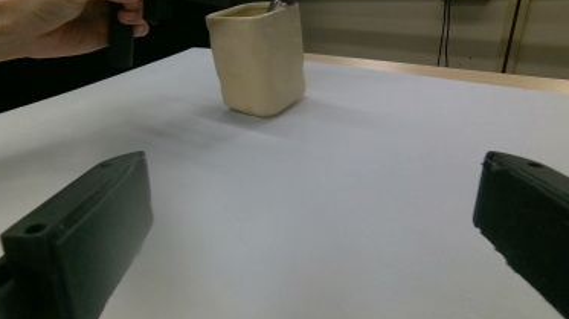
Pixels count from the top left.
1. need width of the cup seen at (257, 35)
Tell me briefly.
To grasp the cup seen at (257, 35), the gripper must open about 9.6 centimeters.
